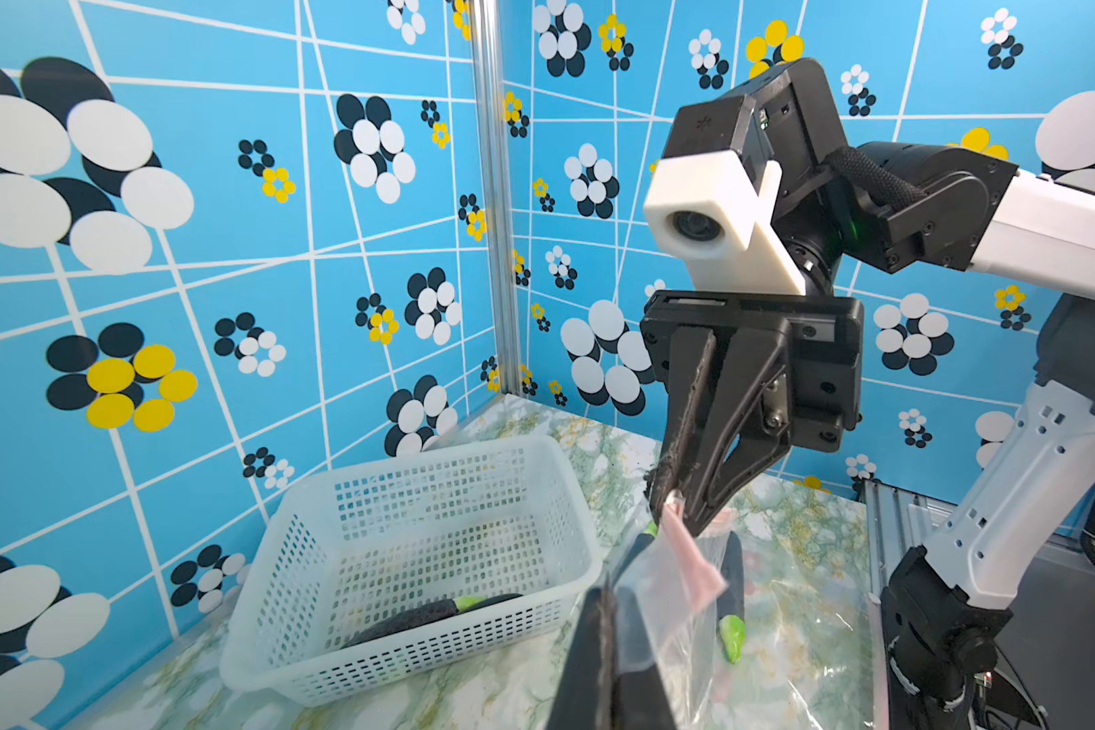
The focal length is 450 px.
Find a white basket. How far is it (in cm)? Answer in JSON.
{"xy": [388, 536], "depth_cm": 63.8}
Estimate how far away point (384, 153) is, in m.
0.675
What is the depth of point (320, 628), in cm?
52.3
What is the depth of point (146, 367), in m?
0.468
